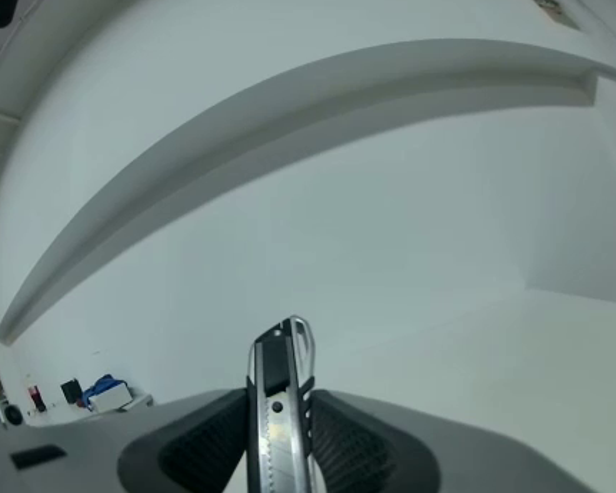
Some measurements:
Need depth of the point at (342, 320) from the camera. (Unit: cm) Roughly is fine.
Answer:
I'd estimate 55 cm.
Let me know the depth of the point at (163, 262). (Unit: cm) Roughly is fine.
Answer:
Somewhere near 60 cm.
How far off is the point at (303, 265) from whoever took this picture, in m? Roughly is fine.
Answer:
Somewhere near 0.57 m.
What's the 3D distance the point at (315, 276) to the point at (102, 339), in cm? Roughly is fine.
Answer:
Roughly 91 cm.
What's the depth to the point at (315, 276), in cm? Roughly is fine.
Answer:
Roughly 56 cm.
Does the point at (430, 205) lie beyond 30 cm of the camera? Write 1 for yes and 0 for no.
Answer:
1
